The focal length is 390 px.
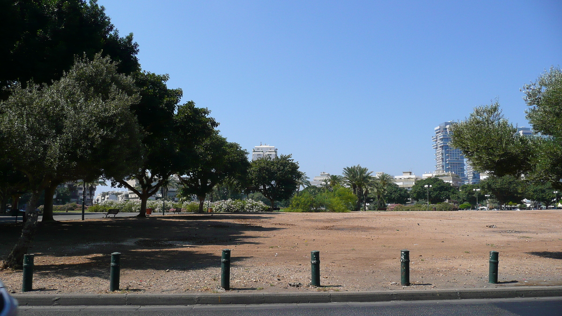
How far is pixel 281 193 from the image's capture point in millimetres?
66750

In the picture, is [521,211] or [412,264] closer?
[412,264]

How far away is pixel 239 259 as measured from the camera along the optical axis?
11.7 meters

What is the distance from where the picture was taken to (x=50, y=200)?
2622 centimetres

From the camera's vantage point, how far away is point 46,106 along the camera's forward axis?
9.98 meters

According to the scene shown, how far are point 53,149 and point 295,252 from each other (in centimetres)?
813

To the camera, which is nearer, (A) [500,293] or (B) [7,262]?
(A) [500,293]

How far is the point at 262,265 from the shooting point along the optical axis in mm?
10680

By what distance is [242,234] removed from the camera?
21094 millimetres

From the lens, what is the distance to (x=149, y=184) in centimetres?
3809

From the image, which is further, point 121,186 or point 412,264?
point 121,186

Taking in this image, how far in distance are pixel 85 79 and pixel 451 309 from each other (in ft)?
37.2

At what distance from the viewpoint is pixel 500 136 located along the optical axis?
12.2m

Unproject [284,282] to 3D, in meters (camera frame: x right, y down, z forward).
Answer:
(0.09, 2.69, 8.50)

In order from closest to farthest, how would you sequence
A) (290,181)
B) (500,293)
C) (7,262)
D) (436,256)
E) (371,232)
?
1. (500,293)
2. (7,262)
3. (436,256)
4. (371,232)
5. (290,181)

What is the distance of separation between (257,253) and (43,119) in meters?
7.43

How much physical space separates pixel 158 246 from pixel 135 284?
24.0 ft

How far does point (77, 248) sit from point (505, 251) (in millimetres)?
15388

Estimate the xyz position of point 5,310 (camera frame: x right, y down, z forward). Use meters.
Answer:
(-1.91, 1.06, 2.73)

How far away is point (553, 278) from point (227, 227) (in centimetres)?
1918

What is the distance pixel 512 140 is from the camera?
12.2 meters

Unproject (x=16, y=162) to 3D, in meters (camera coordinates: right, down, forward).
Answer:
(-6.73, 0.11, 9.98)

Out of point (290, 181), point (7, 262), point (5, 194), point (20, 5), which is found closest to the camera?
point (7, 262)
